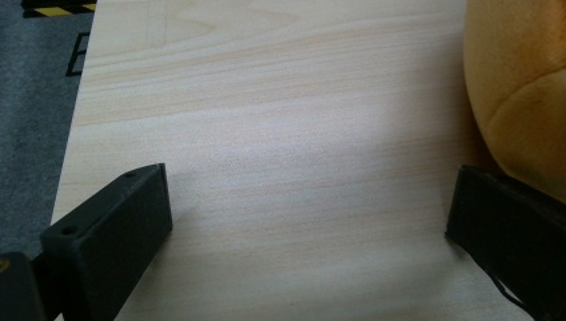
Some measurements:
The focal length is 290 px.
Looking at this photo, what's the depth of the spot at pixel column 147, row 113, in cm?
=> 12.2cm.
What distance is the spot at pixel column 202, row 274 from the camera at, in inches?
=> 3.7in.
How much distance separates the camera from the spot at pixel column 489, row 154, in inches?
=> 4.3in.
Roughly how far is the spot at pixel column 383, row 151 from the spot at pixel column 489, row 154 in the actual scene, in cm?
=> 4.0cm.
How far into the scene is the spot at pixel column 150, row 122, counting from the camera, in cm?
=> 12.0cm.
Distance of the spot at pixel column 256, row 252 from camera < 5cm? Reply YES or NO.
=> NO.
